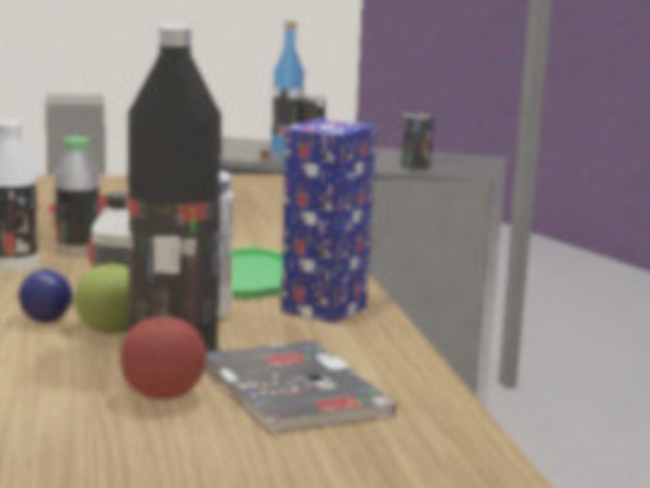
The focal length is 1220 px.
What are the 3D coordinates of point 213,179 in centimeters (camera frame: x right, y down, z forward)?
(-10.3, -5.9, 112.4)

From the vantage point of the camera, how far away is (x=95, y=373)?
1116 millimetres

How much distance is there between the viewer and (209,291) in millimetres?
1145

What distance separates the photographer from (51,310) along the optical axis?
1.23 m

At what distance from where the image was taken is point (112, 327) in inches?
47.34

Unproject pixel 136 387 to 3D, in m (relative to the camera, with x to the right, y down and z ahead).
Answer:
(-0.162, 0.123, 1.038)

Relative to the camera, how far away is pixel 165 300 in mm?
1128

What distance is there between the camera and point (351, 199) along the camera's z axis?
127.6 centimetres

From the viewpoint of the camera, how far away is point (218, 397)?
3.512ft

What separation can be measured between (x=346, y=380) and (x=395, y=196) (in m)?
1.52

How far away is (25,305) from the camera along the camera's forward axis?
1225 millimetres

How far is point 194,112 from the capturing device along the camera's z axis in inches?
43.10

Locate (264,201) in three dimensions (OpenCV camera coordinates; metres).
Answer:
(-0.093, -0.064, 1.867)

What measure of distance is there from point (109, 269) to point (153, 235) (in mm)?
117
